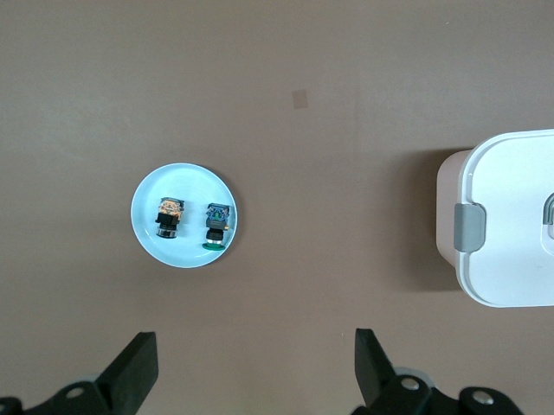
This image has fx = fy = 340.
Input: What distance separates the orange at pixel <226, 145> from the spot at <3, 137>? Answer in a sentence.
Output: I'd need a view that shows the orange, and this one doesn't.
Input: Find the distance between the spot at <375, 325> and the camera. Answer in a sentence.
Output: From the lens, the spot at <375, 325> is about 62.4 centimetres away.
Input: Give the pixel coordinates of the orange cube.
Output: No orange cube in view, so I can't say.
